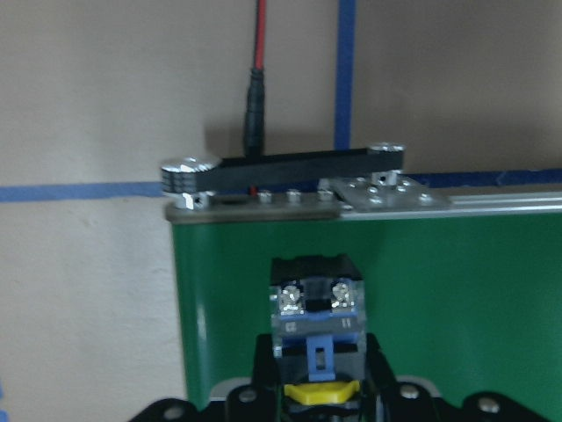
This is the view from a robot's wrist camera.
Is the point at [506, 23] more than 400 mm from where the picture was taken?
no
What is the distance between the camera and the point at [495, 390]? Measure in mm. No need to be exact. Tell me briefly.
Maybe 226 mm.
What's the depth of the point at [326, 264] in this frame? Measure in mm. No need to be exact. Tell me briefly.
Maybe 149 mm.
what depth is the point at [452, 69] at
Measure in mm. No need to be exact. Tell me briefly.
The point at [452, 69] sits about 244 mm away.
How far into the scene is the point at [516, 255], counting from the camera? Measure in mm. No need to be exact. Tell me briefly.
201 mm or so.
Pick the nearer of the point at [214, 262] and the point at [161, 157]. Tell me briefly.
That would be the point at [214, 262].
